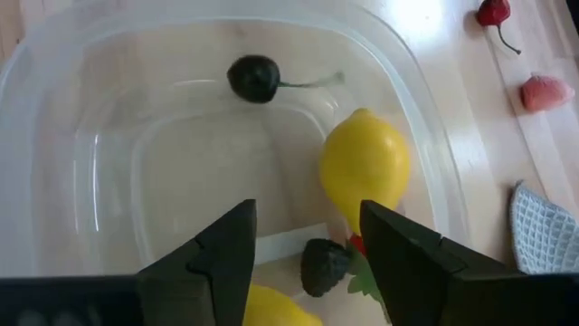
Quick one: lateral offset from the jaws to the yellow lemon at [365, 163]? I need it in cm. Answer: right 2.5 cm
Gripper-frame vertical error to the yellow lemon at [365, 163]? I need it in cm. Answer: up 0.7 cm
